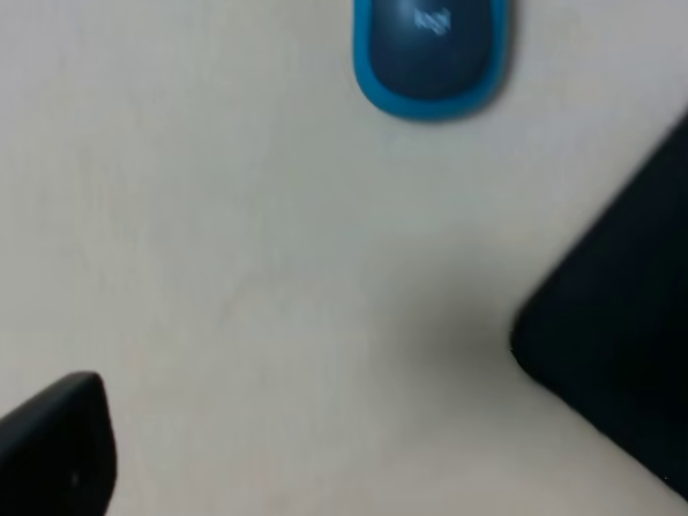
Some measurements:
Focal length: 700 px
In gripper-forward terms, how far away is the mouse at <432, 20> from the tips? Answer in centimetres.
About 14.5 cm, forward only.
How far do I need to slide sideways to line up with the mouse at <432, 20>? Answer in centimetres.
1.7 cm right to line up with the mouse at <432, 20>.
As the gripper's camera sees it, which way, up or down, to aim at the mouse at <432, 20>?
Looks like up.
